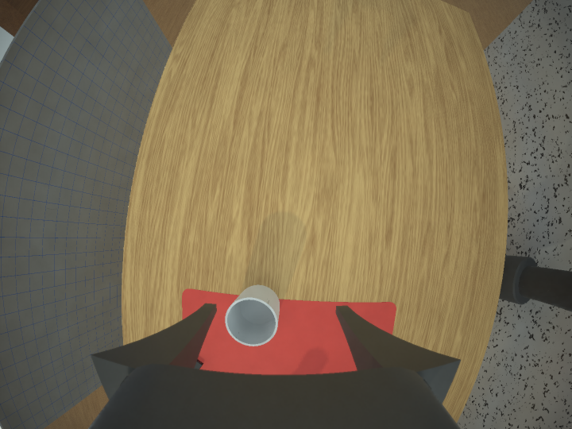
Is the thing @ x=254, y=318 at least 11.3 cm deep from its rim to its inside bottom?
no
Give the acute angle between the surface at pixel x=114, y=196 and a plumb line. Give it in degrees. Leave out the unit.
0
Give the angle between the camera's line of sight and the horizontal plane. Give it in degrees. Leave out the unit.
86
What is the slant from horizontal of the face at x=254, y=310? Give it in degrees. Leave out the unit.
0
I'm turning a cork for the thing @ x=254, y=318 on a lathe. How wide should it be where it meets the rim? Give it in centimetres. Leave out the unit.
5.4
